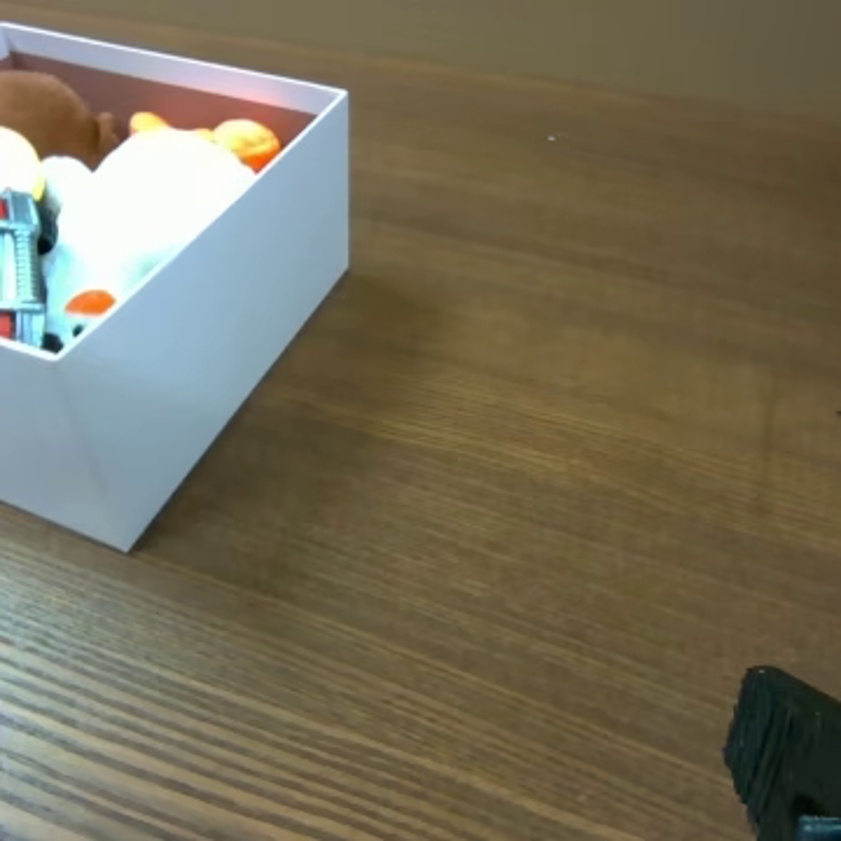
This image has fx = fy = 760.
fingertips → the brown plush ... 33.1 cm
